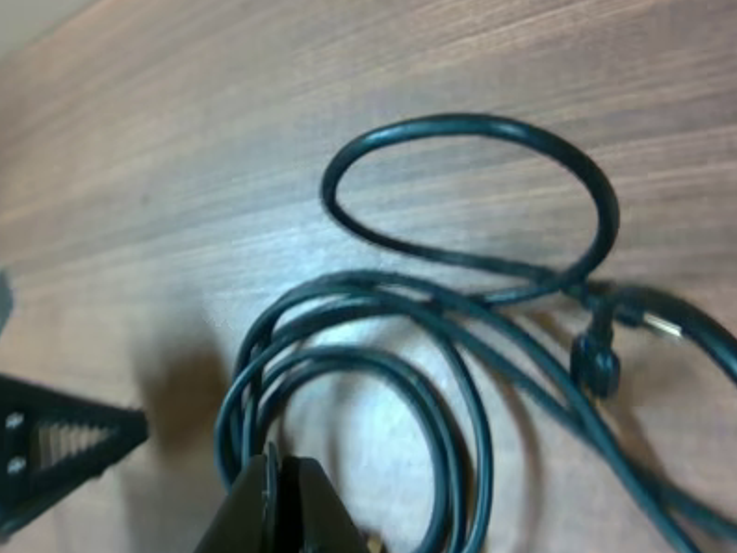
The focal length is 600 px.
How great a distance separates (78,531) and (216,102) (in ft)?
0.920

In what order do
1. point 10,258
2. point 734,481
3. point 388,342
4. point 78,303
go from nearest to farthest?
point 734,481 → point 388,342 → point 78,303 → point 10,258

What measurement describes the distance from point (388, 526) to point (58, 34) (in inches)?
20.95

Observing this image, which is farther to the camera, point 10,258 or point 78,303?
point 10,258

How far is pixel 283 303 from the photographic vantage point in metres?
0.286

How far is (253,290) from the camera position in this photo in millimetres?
315

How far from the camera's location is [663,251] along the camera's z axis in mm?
216

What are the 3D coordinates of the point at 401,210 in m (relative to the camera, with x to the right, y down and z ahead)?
(0.014, -0.030, 0.276)

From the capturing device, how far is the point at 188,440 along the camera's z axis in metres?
0.317

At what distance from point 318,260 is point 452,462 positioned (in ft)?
0.375

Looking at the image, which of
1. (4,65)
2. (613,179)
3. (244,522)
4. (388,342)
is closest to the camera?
(244,522)

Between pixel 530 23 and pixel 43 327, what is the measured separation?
0.383 meters

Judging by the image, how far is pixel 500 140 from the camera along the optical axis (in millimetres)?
258

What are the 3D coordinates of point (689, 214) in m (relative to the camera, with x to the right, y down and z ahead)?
(0.105, -0.021, 0.214)

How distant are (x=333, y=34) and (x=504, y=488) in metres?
0.240

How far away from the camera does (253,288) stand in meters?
0.316

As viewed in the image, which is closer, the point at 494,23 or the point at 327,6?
the point at 494,23

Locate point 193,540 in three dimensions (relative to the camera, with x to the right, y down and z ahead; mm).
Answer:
(-89, 135, 299)

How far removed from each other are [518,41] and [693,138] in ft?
0.272

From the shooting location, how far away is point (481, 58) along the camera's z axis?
0.271 metres

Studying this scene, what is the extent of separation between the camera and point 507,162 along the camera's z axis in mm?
253

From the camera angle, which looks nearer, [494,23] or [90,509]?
[494,23]

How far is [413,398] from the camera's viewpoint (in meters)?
0.248
